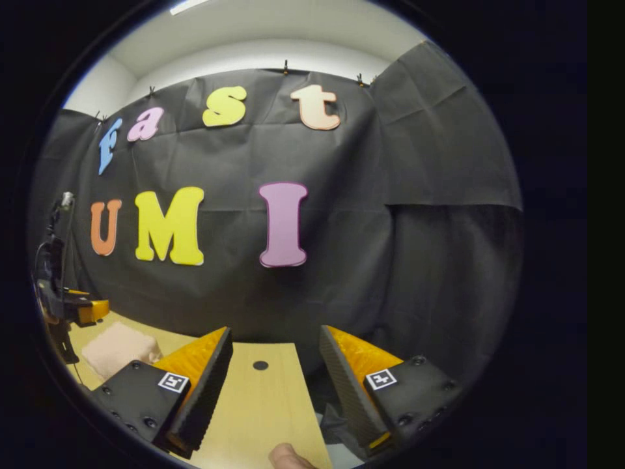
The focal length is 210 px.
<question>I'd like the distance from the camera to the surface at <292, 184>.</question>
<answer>70.2 cm, roughly.</answer>
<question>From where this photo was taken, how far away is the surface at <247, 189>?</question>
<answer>68.4 cm.</answer>
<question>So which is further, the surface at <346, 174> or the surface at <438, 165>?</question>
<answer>I think the surface at <346, 174>.</answer>
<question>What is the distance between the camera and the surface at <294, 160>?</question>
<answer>Roughly 72.7 cm.</answer>
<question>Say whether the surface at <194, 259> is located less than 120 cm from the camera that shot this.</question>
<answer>Yes.</answer>
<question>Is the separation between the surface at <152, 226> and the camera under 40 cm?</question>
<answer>No.</answer>
